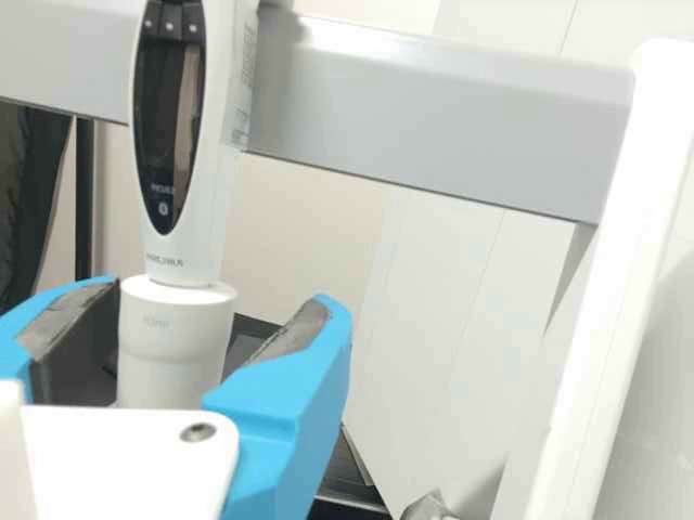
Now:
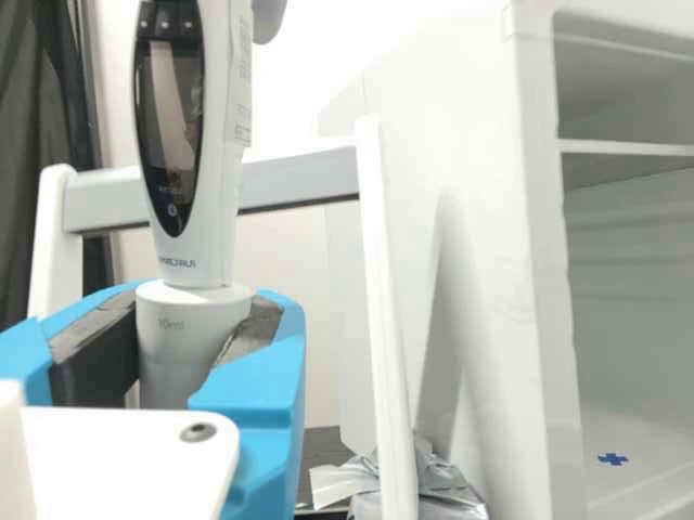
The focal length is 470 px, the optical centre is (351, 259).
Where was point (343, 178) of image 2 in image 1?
[578, 173]
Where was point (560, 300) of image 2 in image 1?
out of view
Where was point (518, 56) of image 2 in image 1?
out of view
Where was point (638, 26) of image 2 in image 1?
out of view
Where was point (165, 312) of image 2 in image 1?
moved
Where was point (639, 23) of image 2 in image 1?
out of view
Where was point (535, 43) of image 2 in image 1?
out of view
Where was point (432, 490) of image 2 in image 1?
out of view
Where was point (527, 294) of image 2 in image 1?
out of view
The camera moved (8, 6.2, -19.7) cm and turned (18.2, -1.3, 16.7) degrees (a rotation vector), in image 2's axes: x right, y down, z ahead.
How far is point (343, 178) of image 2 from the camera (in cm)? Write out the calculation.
Same point in image 1: (578, 173)
Lens distortion: small
With the camera's turn undone = (578, 173) rotated by (-18.2, 1.3, -16.7) degrees = (572, 259)
Shift in x = 572 - 343 = 229 px
Pixels from centre = 572 - 351 = 221 px
Depth = (focal length × move right - pixels from centre × move ahead) / shift = (470 × 8 - 221 × (-19.7)) / 229 = (3760 - (-4353.7)) / 229 = 8113.7 / 229 = 35.4 cm
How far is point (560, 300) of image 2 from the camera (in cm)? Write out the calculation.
Same point in image 1: out of view, so can't triangulate
Estimated depth ≈ 31.9 cm
